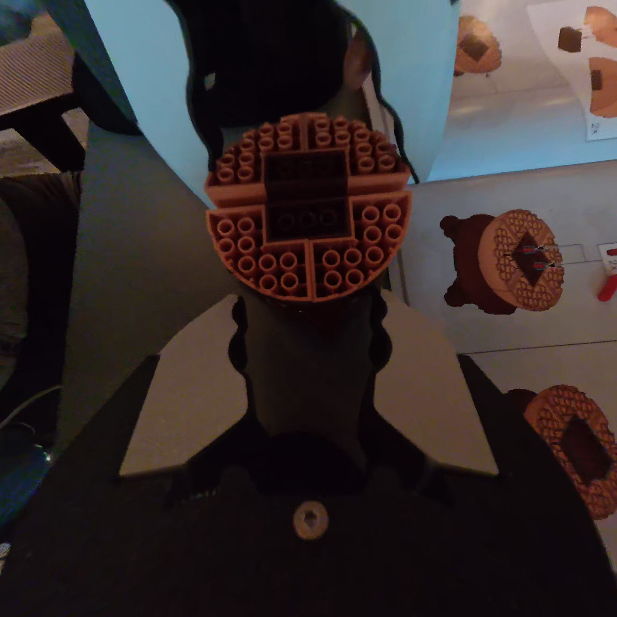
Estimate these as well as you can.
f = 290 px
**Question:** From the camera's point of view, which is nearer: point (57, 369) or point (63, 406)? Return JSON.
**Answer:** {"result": "point (63, 406)"}

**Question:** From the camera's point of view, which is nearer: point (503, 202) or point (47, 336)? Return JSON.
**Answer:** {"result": "point (503, 202)"}

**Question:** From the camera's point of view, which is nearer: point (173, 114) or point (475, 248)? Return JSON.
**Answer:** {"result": "point (173, 114)"}

